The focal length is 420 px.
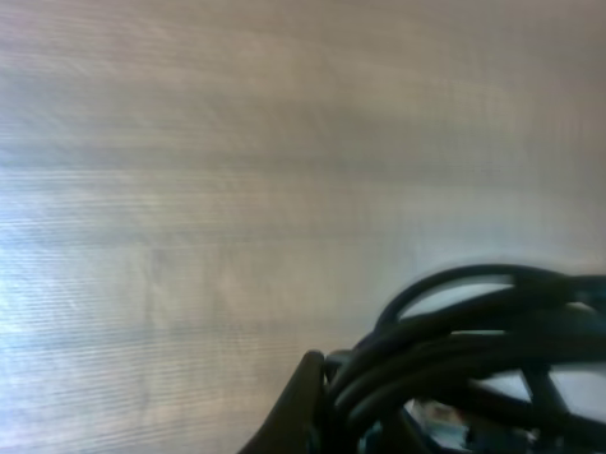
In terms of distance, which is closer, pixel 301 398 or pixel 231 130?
pixel 301 398

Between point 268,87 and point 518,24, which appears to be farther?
point 518,24

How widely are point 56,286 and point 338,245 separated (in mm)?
159

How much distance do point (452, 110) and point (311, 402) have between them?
301 mm

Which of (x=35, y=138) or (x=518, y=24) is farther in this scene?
(x=518, y=24)

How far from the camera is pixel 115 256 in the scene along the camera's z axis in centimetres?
23.5

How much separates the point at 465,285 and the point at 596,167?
7.47 inches

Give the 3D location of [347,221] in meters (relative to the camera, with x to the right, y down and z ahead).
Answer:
(0.031, -0.004, 0.277)

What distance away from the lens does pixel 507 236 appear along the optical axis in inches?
12.33

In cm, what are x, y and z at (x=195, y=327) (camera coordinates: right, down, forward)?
(-6.0, 5.7, 24.0)

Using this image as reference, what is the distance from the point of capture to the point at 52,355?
219mm

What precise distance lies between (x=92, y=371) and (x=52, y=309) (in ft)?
0.12

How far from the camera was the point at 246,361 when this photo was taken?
0.801 ft

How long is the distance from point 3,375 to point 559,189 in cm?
40.2

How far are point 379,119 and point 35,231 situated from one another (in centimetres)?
22.3

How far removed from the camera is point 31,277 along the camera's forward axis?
8.78 inches

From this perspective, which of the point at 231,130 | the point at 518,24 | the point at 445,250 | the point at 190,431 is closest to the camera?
the point at 190,431

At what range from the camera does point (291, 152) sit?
0.28 metres

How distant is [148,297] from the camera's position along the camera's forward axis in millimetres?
236

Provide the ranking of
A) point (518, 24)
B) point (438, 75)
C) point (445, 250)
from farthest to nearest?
1. point (518, 24)
2. point (438, 75)
3. point (445, 250)

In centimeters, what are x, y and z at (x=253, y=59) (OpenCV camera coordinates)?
(-3.2, -11.1, 27.8)

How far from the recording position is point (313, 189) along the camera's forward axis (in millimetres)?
274

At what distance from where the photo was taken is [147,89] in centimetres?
25.6
